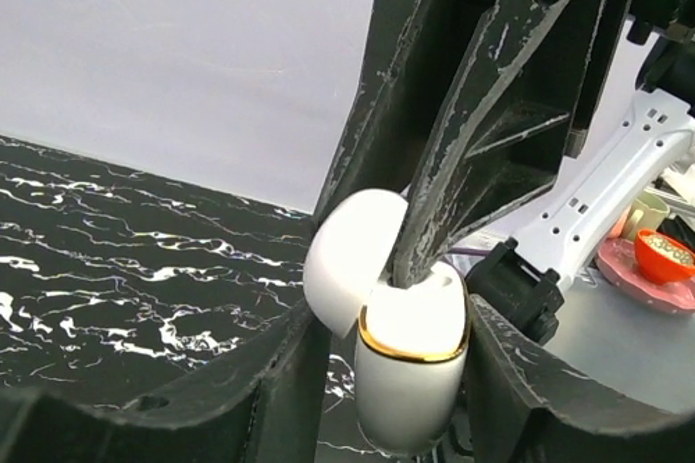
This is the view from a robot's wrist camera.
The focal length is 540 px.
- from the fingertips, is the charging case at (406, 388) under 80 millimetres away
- Yes
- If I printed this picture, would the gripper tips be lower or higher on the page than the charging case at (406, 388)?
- Higher
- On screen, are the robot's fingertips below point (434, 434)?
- No
